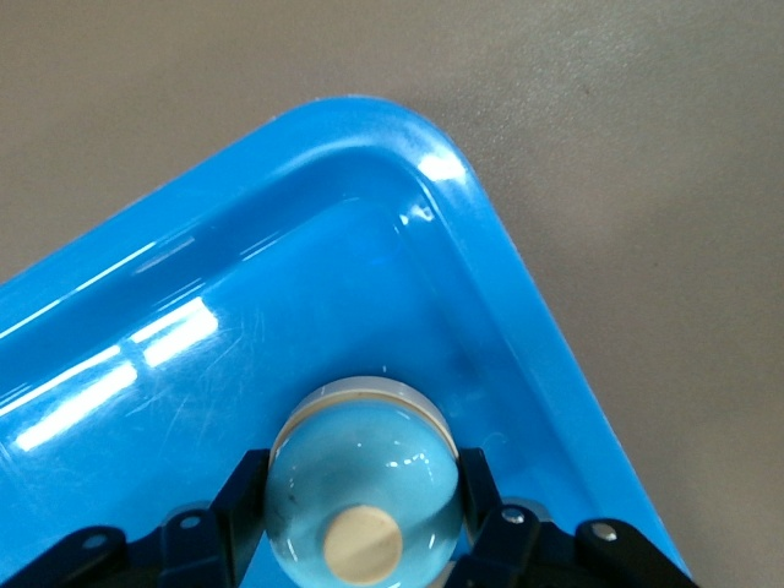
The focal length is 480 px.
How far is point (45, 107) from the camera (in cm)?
15.4
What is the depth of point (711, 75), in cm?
15.1
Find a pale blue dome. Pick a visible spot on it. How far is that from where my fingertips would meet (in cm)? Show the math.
Where the fingertips would meet: pixel (363, 468), depth ≈ 16.4 cm
Pale blue dome: pixel (363, 490), depth ≈ 11.8 cm
Forward = object depth - fingertip depth = 11.8 - 16.4 = -4.6 cm
Right of the fingertips ≈ 0.3 cm
Down from the fingertips ≈ -1.1 cm
Total distance = √(forward² + right² + down²) = √((-4.6)² + 0.3² + (-1.1)²) = 4.7 cm
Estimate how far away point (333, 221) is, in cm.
15.2
